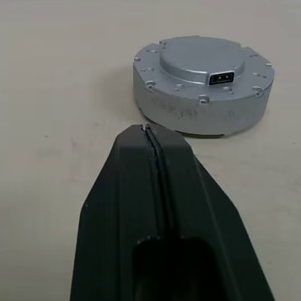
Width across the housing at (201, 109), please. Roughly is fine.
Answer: 8 centimetres
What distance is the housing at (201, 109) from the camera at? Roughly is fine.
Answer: 19 centimetres
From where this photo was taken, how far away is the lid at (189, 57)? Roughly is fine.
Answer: 21 centimetres
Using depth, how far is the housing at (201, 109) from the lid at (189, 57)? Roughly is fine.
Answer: 4 centimetres
